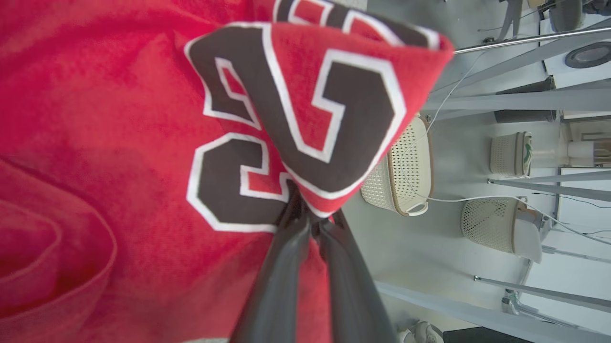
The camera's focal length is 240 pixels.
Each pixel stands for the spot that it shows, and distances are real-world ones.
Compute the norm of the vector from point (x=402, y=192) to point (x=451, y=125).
Around 0.75 metres.
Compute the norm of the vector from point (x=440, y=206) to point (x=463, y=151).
Around 0.36 metres.
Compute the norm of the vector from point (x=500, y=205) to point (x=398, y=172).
Around 0.95 metres.
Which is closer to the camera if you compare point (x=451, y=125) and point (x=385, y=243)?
Point (x=385, y=243).
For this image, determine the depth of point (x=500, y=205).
Around 1.28 metres.
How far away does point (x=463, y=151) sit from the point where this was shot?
Around 1.34 metres.
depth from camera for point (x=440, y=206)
Around 1.25 metres.
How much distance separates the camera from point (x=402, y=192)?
Around 0.78 metres.
